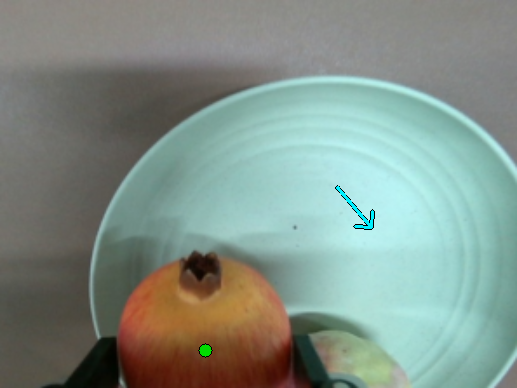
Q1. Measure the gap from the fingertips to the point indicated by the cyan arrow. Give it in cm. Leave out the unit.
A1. 10.5

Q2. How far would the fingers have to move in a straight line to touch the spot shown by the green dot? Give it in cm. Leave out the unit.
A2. 5.3

